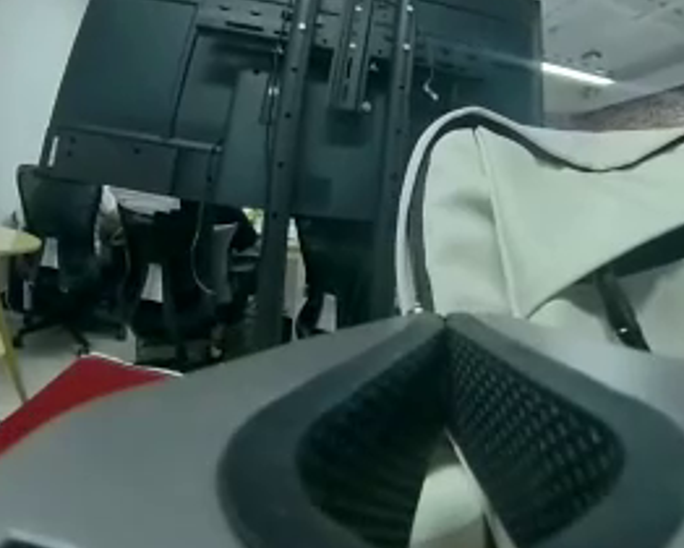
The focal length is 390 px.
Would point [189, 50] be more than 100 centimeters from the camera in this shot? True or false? false
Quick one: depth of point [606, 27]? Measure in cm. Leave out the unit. 276
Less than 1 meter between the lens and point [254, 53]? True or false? true
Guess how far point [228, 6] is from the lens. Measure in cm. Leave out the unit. 72
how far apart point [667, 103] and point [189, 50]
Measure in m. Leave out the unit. 4.83
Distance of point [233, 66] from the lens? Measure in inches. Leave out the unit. 31
